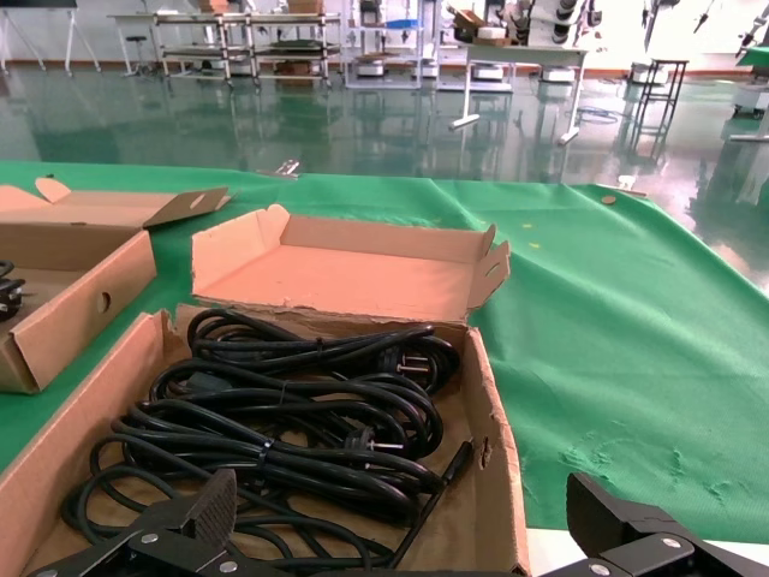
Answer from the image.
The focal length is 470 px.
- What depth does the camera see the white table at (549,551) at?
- about 24.4 cm
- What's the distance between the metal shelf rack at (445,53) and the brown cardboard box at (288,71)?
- about 162.5 cm
